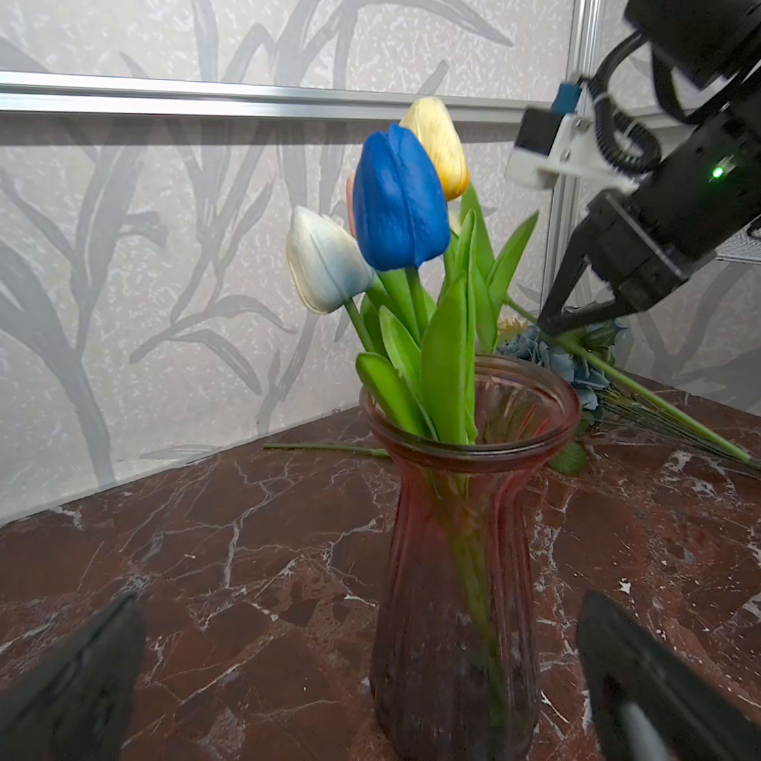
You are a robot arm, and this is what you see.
(1) The blue tulip @ x=398, y=192 width? Give it in millimeters. No need to be exact.
Solution: 29 mm
(2) How far off is the blue tulip @ x=398, y=192 from whoever took this picture? Give it in millimeters. No need to be exact.
Solution: The blue tulip @ x=398, y=192 sits about 131 mm away.
(3) Which is the more distant of the vase @ x=455, y=675 and the thin green tulip stem @ x=720, y=442?
Solution: The thin green tulip stem, I'd say.
